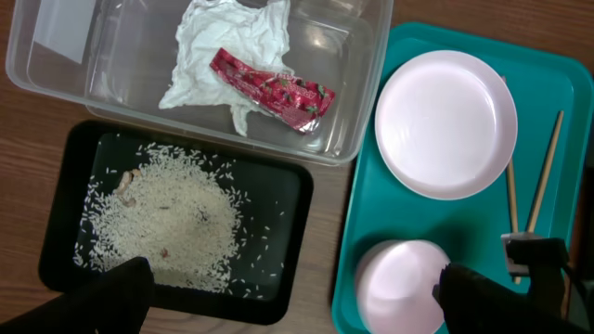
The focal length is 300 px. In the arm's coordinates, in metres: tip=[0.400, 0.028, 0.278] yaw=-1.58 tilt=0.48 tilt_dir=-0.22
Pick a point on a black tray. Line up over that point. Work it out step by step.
Black tray: pixel (277, 182)
Where the gripper would land: (273, 198)
Error right in the picture ≈ 0.004 m
Error up in the picture ≈ 0.020 m
Picture right, in the arm's axes = (cos(yaw), sin(yaw)) = (cos(-1.58), sin(-1.58)) = (-0.009, -1.000)
Picture up, in the arm's axes = (-sin(yaw), cos(yaw)) = (1.000, -0.009)
Move = error right · picture right + error up · picture up = 0.004 · (-0.009, -1.000) + 0.020 · (1.000, -0.009) = (0.020, -0.004) m
New position = tip + move = (0.400, 0.028) + (0.020, -0.004) = (0.420, 0.024) m
Length of the move = √(0.020² + (-0.004)²) = 0.02040 m
Lined up before the move (within 0.02 m)? 0.02040 ≥ 0.02, so no
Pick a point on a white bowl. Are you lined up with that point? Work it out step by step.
White bowl: pixel (446, 117)
Where the gripper would land: (273, 198)
Error right in the picture ≈ 0.224 m
Error up in the picture ≈ 0.106 m
Picture right, in the arm's axes = (cos(yaw), sin(yaw)) = (cos(-1.58), sin(-1.58)) = (-0.009, -1.000)
Picture up, in the arm's axes = (-sin(yaw), cos(yaw)) = (1.000, -0.009)
Move = error right · picture right + error up · picture up = 0.224 · (-0.009, -1.000) + 0.106 · (1.000, -0.009) = (0.104, -0.225) m
New position = tip + move = (0.400, 0.028) + (0.104, -0.225) = (0.504, -0.197) m
Length of the move = √(0.104² + (-0.225)²) = 0.248 m
Lined up (within 0.02 m)? 0.248 ≥ 0.02, so no
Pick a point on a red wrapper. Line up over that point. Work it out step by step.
Red wrapper: pixel (298, 100)
Where the gripper would land: (273, 198)
Error right in the picture ≈ 0.026 m
Error up in the picture ≈ 0.112 m
Picture right, in the arm's axes = (cos(yaw), sin(yaw)) = (cos(-1.58), sin(-1.58)) = (-0.009, -1.000)
Picture up, in the arm's axes = (-sin(yaw), cos(yaw)) = (1.000, -0.009)
Move = error right · picture right + error up · picture up = 0.026 · (-0.009, -1.000) + 0.112 · (1.000, -0.009) = (0.112, -0.027) m
New position = tip + move = (0.400, 0.028) + (0.112, -0.027) = (0.512, 0.001) m
Length of the move = √(0.112² + (-0.027)²) = 0.115 m
Lined up before the move (within 0.02 m)? 0.115 ≥ 0.02, so no
